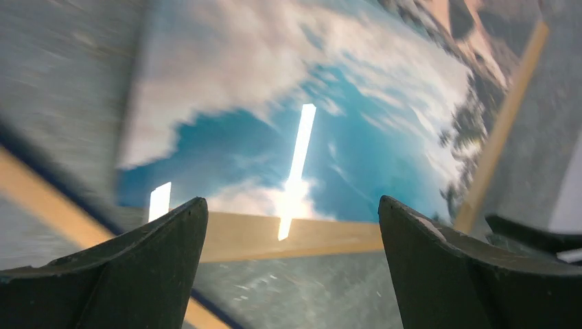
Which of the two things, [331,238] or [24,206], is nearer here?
[24,206]

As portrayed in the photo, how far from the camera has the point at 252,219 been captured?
0.242m

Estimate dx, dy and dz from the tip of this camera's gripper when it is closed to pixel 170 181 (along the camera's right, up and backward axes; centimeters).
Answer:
(-8.3, 0.8, -5.0)

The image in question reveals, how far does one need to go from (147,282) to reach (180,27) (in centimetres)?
14.9

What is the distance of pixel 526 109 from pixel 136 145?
0.485 m

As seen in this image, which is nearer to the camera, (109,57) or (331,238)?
(109,57)

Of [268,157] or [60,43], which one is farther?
[268,157]

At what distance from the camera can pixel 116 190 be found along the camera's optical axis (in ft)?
0.622

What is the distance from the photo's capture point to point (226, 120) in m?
0.207

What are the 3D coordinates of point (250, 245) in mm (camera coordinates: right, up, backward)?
(-38, -67, -248)

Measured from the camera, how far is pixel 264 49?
0.674 feet

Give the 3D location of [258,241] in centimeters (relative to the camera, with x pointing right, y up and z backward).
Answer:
(-3.2, -6.5, -25.1)

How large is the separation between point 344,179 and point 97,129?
0.647ft

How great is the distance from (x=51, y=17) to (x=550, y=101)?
0.585m

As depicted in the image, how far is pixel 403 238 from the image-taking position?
0.373ft

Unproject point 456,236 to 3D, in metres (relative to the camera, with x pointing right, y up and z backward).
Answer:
(0.050, -0.022, -0.092)

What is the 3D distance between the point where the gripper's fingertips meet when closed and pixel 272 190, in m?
0.095

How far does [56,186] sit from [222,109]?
0.109 m

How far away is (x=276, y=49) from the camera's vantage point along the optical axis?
21.0cm

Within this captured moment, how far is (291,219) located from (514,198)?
0.423m

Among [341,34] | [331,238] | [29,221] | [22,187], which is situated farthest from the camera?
[331,238]

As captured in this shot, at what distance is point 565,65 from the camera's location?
43.2cm

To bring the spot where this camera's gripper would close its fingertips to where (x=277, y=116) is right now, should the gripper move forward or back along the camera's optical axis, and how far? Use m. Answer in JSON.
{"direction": "forward", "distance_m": 0.076}

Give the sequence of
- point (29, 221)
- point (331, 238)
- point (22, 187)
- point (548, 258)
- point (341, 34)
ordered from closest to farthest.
point (22, 187), point (29, 221), point (341, 34), point (331, 238), point (548, 258)

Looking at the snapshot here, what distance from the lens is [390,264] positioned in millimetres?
130

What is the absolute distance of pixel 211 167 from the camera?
0.694 ft

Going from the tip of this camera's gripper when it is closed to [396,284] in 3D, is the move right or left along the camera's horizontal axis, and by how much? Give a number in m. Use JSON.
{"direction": "right", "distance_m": 0.044}
